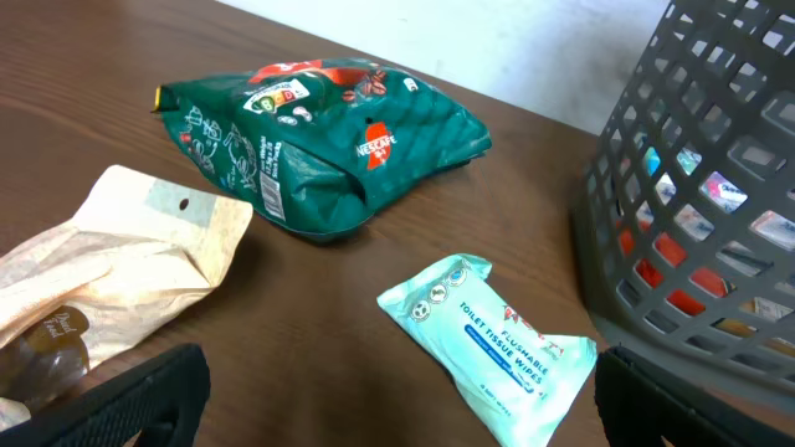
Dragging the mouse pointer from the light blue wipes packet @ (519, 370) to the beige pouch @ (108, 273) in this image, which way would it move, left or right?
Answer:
left
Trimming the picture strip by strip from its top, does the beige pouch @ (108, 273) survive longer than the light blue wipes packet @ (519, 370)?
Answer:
no
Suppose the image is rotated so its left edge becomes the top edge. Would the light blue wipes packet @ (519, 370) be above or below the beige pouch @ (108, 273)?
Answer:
below
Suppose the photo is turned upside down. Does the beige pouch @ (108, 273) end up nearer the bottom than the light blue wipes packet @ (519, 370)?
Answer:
yes
